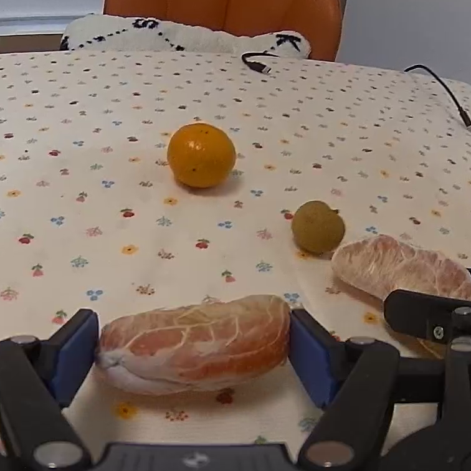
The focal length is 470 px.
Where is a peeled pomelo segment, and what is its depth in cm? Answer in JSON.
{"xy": [194, 347], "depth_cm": 13.5}
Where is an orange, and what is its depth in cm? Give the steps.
Position in the image: (201, 151)
Opposite edges: (167, 155), (235, 155)
Apparent size = 235 - 167 = 68 px
Actual size ~ 3.9 cm
Depth = focal length * actual size / apparent size = 470 * 3.9 / 68 = 27.0 cm
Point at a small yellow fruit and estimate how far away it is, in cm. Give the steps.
Position in the image: (319, 229)
Opposite edges: (300, 248), (332, 210)
Apparent size = sqrt((332 - 300)**2 + (248 - 210)**2) = 50 px
Actual size ~ 2.5 cm
Depth = focal length * actual size / apparent size = 470 * 2.5 / 50 = 23.5 cm
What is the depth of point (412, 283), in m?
0.190
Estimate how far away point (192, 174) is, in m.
0.260
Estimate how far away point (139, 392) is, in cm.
13.9
